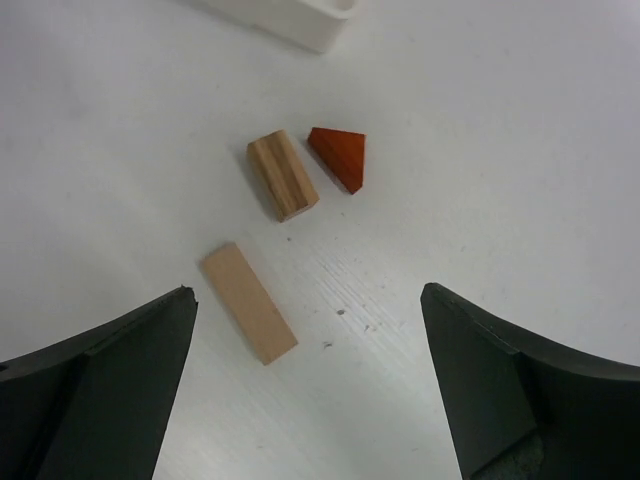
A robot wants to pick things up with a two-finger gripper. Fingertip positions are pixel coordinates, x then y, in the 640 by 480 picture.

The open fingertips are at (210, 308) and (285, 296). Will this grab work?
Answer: Yes

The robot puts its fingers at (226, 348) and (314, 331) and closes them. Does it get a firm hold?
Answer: Yes

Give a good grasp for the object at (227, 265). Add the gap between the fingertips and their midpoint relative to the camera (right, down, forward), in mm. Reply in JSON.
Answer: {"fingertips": [[221, 321], [279, 284]], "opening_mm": 50, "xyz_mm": [-53, 45, 296]}

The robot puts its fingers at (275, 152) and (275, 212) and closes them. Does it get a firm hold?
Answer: No

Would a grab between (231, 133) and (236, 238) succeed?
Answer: No

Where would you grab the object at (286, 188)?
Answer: [[249, 195], [310, 166]]

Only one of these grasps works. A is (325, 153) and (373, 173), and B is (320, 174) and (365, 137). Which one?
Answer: B

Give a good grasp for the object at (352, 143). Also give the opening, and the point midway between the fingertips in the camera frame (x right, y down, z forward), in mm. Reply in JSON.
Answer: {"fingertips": [[294, 124], [377, 195]], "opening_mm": 87, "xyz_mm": [12, -66, 318]}

